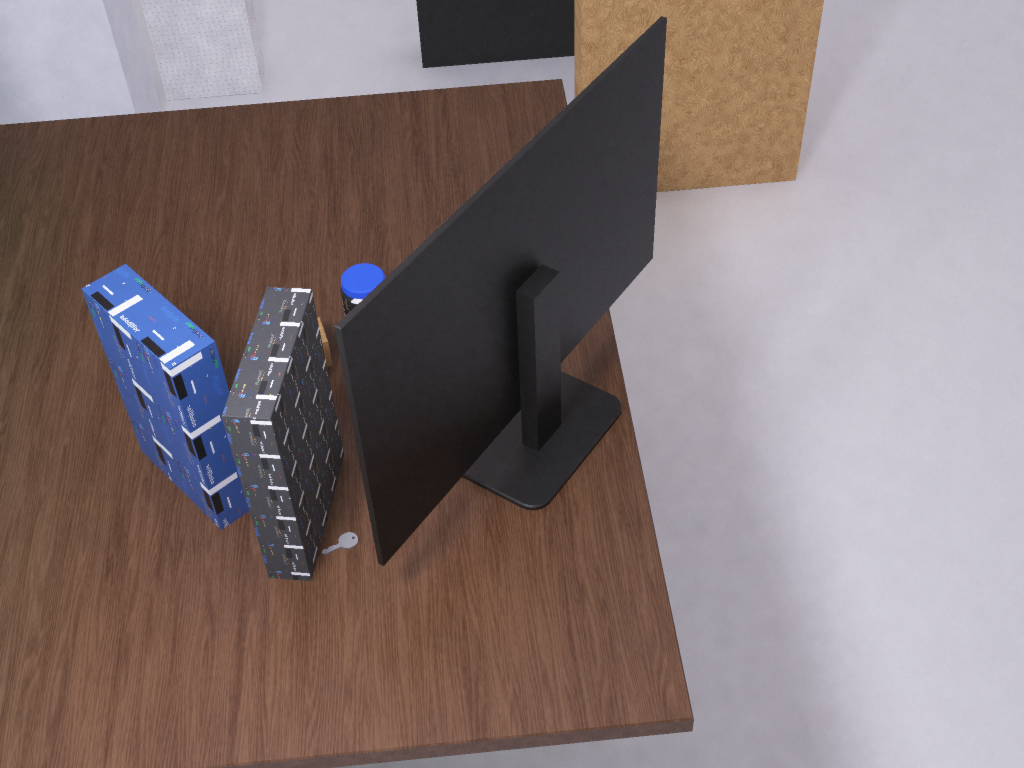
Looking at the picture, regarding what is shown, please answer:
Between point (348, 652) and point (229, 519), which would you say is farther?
point (229, 519)

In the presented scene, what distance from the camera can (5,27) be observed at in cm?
287.0

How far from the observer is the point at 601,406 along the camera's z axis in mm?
1755

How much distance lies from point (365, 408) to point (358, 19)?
262.6 centimetres

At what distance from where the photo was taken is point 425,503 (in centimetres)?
154.2

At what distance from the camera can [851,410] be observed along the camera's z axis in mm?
2671

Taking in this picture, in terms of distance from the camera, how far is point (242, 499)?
1.65 m

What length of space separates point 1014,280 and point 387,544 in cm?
193.0

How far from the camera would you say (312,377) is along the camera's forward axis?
5.042ft

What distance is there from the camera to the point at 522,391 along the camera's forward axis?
1.64 m

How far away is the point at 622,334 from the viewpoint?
2.84m

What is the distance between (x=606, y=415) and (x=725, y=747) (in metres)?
0.74

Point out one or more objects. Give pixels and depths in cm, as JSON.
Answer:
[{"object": "box", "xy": [169, 389], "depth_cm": 147.8}]

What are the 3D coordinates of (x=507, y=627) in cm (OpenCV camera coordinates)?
(-0.5, 28.3, 153.9)

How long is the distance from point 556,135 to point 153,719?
2.582 ft

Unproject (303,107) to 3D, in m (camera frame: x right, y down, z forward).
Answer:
(-0.356, -0.471, 2.255)

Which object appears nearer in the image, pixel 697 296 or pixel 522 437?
pixel 522 437

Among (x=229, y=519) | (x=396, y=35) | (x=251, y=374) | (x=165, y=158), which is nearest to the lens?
(x=251, y=374)
